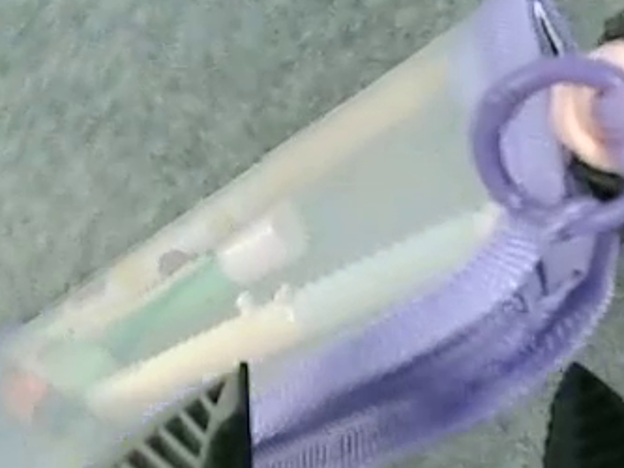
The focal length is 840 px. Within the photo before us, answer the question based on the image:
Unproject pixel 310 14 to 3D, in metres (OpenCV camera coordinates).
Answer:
(-0.001, -0.096, 0.370)

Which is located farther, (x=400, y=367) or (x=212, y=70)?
(x=212, y=70)

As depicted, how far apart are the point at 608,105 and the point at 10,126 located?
0.317m

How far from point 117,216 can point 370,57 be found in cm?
12.4

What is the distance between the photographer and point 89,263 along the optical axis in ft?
1.086

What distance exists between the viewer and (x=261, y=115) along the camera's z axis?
352 millimetres

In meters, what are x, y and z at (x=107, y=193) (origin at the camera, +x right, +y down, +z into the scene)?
(-0.083, -0.016, 0.344)

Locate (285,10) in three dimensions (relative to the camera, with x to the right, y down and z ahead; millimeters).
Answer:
(-11, -98, 373)

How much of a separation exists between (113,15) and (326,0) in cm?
9.6

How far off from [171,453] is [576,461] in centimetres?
5.1

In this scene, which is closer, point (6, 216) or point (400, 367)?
point (400, 367)

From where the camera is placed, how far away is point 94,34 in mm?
379

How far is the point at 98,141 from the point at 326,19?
0.111 meters

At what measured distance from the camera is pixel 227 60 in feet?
1.197

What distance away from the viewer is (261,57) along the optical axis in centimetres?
36.4

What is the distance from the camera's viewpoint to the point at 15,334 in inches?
12.54

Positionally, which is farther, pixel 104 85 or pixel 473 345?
pixel 104 85

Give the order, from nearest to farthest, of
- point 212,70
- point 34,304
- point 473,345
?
point 473,345 < point 34,304 < point 212,70

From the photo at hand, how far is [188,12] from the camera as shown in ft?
1.242

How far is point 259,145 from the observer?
0.346 metres

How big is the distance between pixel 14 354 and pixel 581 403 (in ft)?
0.779

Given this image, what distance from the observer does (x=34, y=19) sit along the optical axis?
38.7 cm

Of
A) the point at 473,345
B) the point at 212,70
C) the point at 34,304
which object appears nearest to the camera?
the point at 473,345
